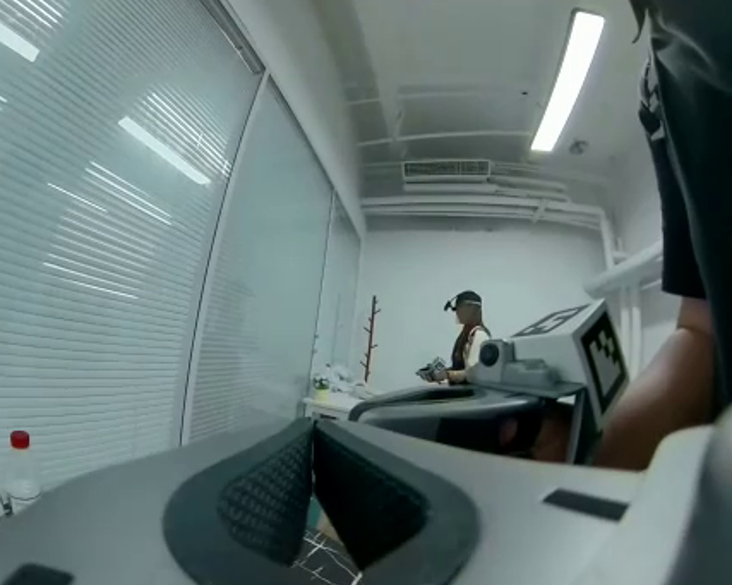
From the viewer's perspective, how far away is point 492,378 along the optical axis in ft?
0.62

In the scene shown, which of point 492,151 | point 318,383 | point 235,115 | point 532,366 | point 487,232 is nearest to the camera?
point 532,366

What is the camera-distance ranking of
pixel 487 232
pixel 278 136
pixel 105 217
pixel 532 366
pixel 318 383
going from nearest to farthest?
pixel 532 366 < pixel 105 217 < pixel 278 136 < pixel 318 383 < pixel 487 232

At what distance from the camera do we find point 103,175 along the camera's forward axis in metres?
0.40

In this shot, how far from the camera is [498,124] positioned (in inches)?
93.85

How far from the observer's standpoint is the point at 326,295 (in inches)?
78.36

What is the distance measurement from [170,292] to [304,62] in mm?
1728

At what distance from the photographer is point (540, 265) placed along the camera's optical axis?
298.2 centimetres

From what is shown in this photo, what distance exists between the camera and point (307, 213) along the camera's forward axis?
1.59 metres

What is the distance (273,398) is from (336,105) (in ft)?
7.83

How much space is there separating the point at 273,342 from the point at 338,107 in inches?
83.78

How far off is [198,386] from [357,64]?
9.184 feet

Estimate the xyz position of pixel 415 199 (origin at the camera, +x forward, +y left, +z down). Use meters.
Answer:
(2.839, -0.573, -1.025)

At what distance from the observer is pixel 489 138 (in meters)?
2.64

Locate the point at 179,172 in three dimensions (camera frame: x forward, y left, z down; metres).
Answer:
(0.632, 0.571, -0.388)

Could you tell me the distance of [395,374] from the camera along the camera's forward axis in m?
2.84

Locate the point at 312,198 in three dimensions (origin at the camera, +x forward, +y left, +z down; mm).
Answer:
(1662, 344, -643)

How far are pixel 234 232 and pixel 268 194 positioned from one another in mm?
329

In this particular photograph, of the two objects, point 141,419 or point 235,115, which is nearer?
point 141,419

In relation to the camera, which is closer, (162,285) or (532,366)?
(532,366)

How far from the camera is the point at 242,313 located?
999 mm

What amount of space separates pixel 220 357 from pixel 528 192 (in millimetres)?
3221
